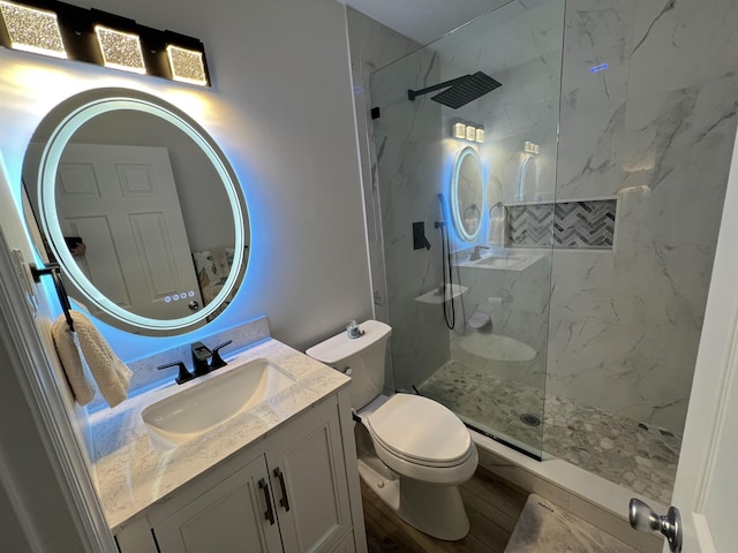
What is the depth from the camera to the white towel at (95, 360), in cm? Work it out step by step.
Edge pixels: (53, 322), (118, 405)
True span across the line of sight ≈ 25.2 cm
Span in pixels = sqrt((118 - 53)^2 + (405 - 322)^2) = 105 px
Focal length ≈ 310 px
Distance from the camera = focal length * true span / span in pixels = 310 * 25.2 / 105 = 74.4 cm
